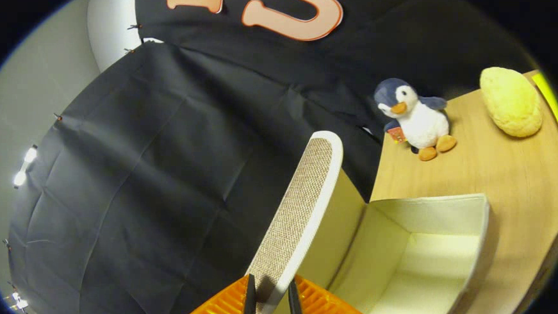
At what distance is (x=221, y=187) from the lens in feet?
2.186

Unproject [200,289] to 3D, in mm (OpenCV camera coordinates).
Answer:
(-259, 484, 518)

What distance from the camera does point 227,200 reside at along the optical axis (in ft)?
2.147

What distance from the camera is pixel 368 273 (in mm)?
238

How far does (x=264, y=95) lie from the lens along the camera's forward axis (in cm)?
78.9

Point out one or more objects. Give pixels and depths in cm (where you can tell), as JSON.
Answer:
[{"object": "yellow-green strip", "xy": [551, 104]}, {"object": "cream storage box", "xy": [478, 232]}, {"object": "bun", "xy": [512, 102]}, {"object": "plush penguin", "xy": [417, 118], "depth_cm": 38.1}, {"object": "light wooden table", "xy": [501, 168]}, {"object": "black cloth wall", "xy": [161, 175], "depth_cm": 59.0}]

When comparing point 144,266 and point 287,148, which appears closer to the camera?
point 144,266

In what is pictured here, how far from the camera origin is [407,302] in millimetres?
227

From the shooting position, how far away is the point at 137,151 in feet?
1.909

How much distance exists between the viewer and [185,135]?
0.671 meters

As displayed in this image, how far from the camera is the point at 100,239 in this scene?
0.438 meters

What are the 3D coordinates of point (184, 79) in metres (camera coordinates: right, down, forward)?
(-0.357, -0.363, 0.717)

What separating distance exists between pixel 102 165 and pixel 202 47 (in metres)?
0.642

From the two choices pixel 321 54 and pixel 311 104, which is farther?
pixel 311 104

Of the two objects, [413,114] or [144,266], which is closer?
[413,114]

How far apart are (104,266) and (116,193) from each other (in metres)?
0.289

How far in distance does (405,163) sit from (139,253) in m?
0.839

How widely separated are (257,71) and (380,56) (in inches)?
18.11
